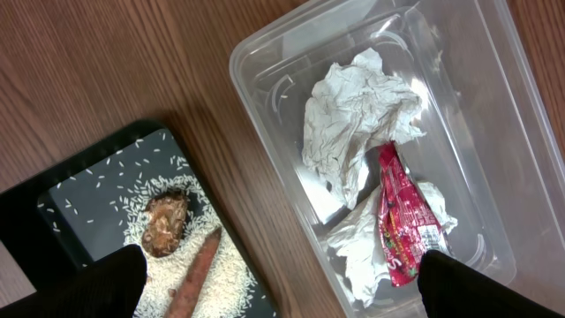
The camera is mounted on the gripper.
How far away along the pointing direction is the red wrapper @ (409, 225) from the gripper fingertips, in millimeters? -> about 147 mm
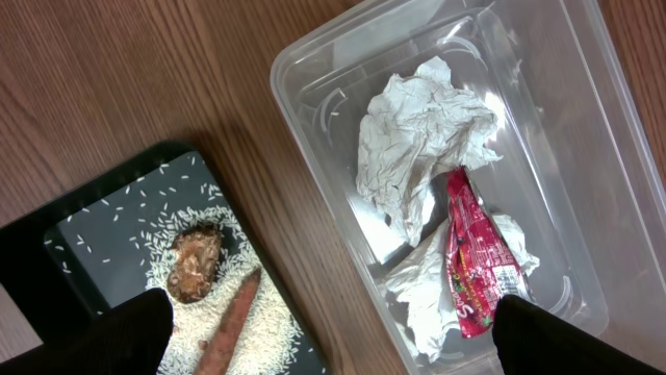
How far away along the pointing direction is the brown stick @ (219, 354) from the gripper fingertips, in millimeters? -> about 124 mm
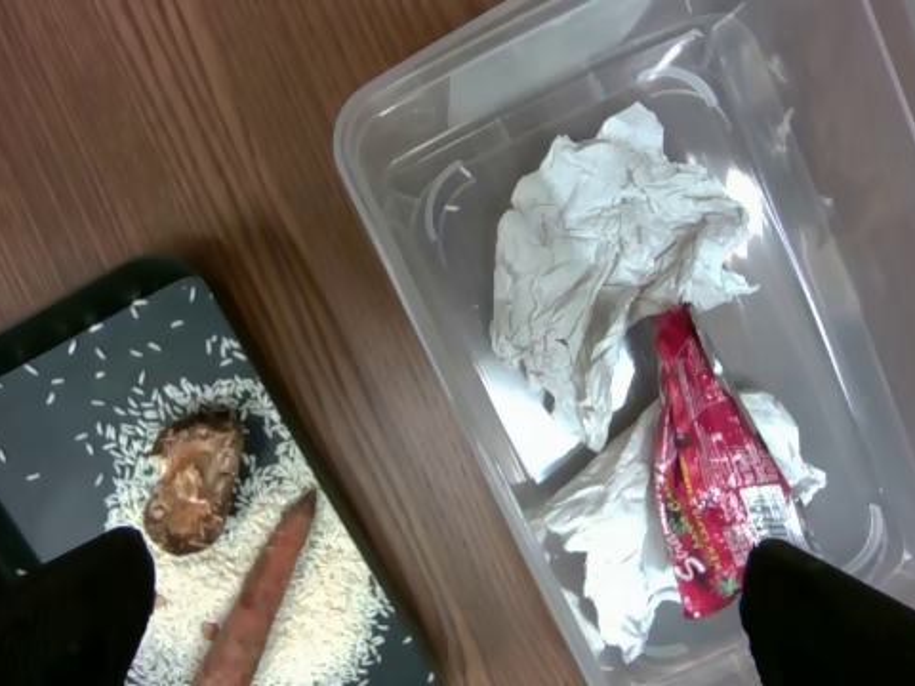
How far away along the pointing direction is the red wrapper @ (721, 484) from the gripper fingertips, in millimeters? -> about 147 mm
